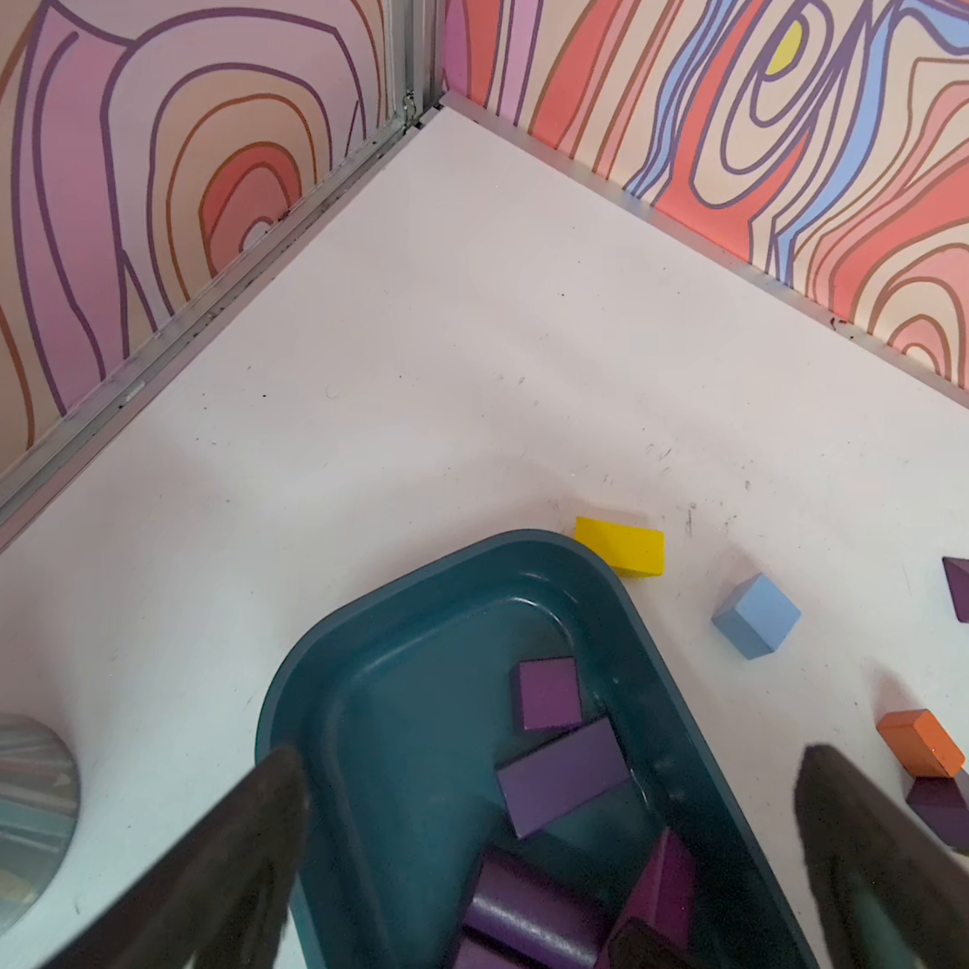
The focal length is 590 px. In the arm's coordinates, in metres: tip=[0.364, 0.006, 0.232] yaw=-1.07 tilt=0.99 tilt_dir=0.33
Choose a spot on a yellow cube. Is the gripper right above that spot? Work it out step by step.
Yellow cube: pixel (630, 549)
Where the gripper would land: (438, 788)
Offset right in the picture ≈ 0.098 m
Offset up in the picture ≈ 0.113 m
Picture right, in the arm's axes = (cos(yaw), sin(yaw)) = (cos(-1.07), sin(-1.07)) = (0.480, -0.877)
Picture up, in the arm's axes = (-sin(yaw), cos(yaw)) = (0.877, 0.480)
Move = offset right × picture right + offset up × picture up = 0.098 × (0.480, -0.877) + 0.113 × (0.877, 0.480) = (0.146, -0.032) m
Goal = tip + move = (0.364, 0.006) + (0.146, -0.032) = (0.510, -0.026) m
Length of the move = √(0.146² + (-0.032)²) = 0.149 m
Lined up (within 0.02 m)? 0.149 ≥ 0.02, so no
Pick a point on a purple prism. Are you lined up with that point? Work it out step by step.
Purple prism: pixel (578, 767)
Where the gripper would land: (438, 788)
Offset right in the picture ≈ 0.066 m
Offset up in the picture ≈ 0.007 m
Picture right, in the arm's axes = (cos(yaw), sin(yaw)) = (cos(-1.07), sin(-1.07)) = (0.480, -0.877)
Picture up, in the arm's axes = (-sin(yaw), cos(yaw)) = (0.877, 0.480)
Move = offset right × picture right + offset up × picture up = 0.066 × (0.480, -0.877) + 0.007 × (0.877, 0.480) = (0.038, -0.055) m
Goal = tip + move = (0.364, 0.006) + (0.038, -0.055) = (0.402, -0.049) m
Length of the move = √(0.038² + (-0.055)²) = 0.067 m
Lined up (within 0.02 m)? 0.067 ≥ 0.02, so no
